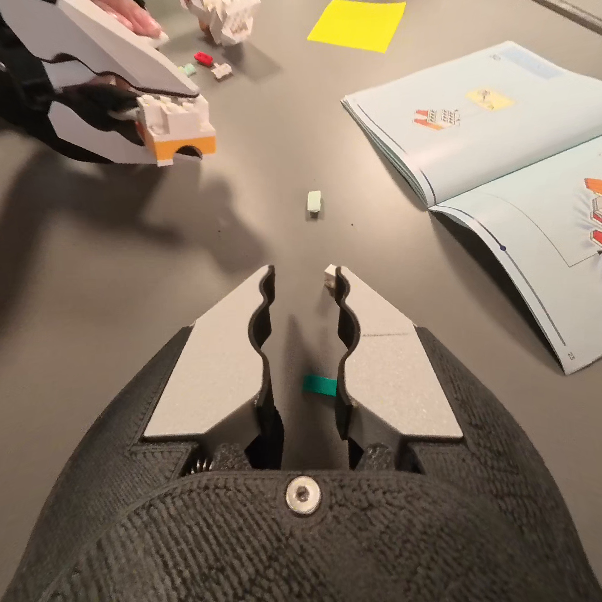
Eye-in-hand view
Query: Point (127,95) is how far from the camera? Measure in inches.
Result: 7.6
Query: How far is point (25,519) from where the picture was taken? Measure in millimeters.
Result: 137
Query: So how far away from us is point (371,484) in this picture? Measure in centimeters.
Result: 5.2
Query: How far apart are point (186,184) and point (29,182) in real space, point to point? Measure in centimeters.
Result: 12.1
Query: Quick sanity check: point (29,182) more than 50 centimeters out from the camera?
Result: No.
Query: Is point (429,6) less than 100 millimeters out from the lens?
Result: No.
